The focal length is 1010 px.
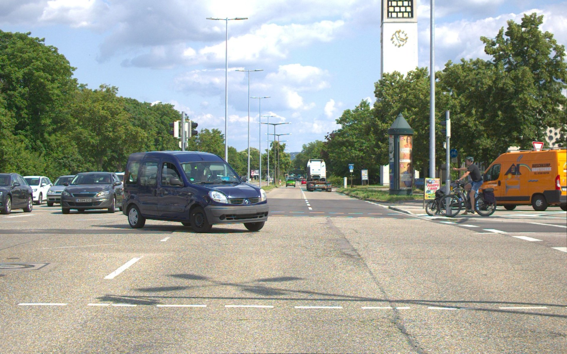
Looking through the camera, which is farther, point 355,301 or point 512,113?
point 512,113

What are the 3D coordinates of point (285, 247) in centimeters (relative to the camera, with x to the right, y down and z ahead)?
(7, 127, 1757)

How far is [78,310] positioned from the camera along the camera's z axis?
10.1m

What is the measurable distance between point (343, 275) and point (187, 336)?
5055 millimetres

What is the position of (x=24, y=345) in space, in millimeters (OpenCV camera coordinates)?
(-2076, 1384, 8187)

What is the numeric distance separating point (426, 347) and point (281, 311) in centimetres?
220

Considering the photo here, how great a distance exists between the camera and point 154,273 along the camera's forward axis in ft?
43.8

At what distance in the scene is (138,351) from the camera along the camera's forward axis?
8.05m

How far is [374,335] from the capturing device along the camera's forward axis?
29.1 feet

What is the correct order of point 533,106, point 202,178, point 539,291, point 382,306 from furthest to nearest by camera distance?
point 533,106 > point 202,178 > point 539,291 > point 382,306

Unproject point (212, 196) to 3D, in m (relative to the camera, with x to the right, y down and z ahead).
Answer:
(-1.47, 0.50, 21.47)

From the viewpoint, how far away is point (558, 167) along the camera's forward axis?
40.2 m

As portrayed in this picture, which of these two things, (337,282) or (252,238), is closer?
(337,282)

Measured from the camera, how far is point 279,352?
812 cm

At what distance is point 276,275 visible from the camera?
524 inches

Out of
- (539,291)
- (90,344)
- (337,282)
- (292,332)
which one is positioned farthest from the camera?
(337,282)

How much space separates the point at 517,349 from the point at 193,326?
2.90 meters

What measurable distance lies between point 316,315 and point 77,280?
3922 mm

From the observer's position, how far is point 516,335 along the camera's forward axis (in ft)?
29.4

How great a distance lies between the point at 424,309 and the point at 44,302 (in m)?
3.96

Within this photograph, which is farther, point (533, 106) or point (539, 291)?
point (533, 106)

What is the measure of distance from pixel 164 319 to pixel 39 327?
1.23 m

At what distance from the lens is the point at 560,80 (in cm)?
5509
